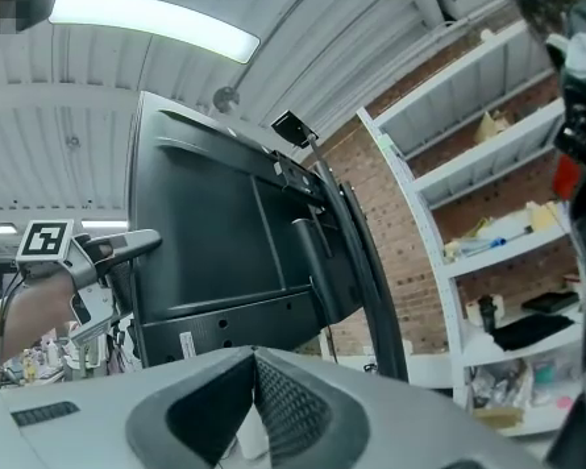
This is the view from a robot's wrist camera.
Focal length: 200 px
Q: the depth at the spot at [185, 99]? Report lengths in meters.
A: Approx. 1.440 meters
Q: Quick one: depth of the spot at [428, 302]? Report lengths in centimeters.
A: Approx. 136.8 centimeters
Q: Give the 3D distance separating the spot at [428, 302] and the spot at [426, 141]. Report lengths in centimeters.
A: Approx. 118.1 centimeters
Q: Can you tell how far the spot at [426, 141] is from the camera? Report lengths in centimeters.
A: Approx. 134.0 centimeters
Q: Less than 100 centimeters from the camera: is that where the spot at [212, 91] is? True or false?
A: False
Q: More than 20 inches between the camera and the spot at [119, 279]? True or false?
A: False
